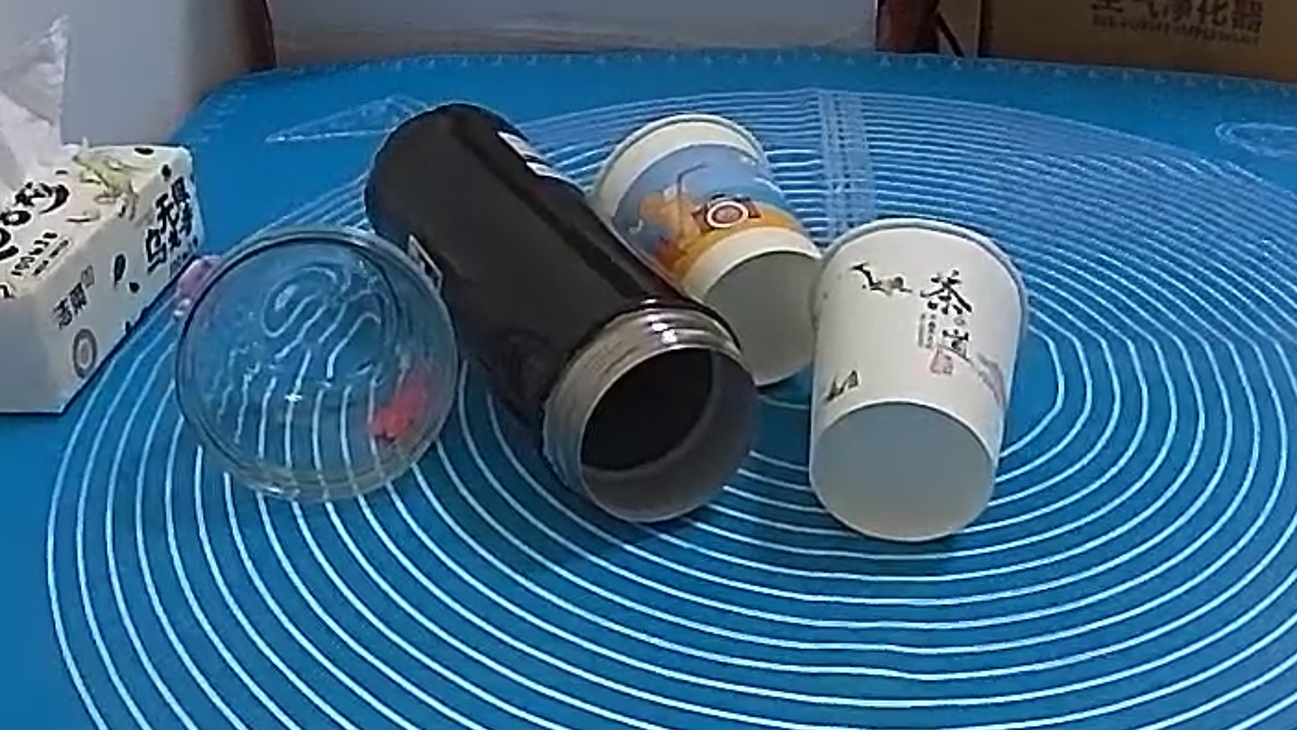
what move in the camera's directions, left/right, up/down and forward/back, gets the black flask at [627, 381] to where the cup at [913, 298] is? Measure in centimeters. Positive means right and down and forward. -> +7.8, -2.3, -0.5
The black flask stays where it is. Does the tissue box at [93, 241] need to be moved left or right to reach it? -> right
Is the width of the black flask over 9 cm? Reply YES or NO. -> NO
Does the cup have a width larger than 10 cm? Reply YES or NO. -> NO
